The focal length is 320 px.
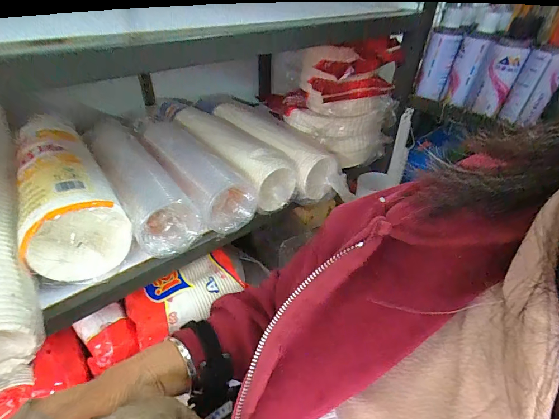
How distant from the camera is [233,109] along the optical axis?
73.3 cm

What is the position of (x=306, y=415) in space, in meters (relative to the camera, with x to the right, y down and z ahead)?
(0.018, 0.137, 0.210)

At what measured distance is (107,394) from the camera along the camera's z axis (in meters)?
0.261

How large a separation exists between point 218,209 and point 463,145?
52.5 centimetres

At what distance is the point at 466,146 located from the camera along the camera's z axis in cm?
66.3

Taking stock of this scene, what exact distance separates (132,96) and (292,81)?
480 millimetres

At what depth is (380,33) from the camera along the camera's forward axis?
559 mm

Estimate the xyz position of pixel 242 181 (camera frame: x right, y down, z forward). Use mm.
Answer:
(-61, -46, 516)

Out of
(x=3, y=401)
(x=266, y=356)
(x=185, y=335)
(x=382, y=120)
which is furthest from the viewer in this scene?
(x=382, y=120)

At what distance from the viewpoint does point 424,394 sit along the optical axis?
0.159m

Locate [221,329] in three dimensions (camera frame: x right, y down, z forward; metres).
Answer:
(-0.068, 0.142, 0.372)

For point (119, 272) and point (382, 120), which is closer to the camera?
point (119, 272)

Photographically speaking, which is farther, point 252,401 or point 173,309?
point 173,309

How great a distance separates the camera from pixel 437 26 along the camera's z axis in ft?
2.089

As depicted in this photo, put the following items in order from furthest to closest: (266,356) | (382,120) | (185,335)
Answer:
(382,120), (185,335), (266,356)

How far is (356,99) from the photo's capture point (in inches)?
24.69

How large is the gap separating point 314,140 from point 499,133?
0.364 m

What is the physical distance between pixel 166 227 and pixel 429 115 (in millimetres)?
599

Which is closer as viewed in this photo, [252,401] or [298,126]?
[252,401]

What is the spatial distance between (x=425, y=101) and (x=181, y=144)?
530mm

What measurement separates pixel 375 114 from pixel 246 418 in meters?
0.594

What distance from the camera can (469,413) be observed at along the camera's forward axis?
133 mm

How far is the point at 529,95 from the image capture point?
0.582 meters
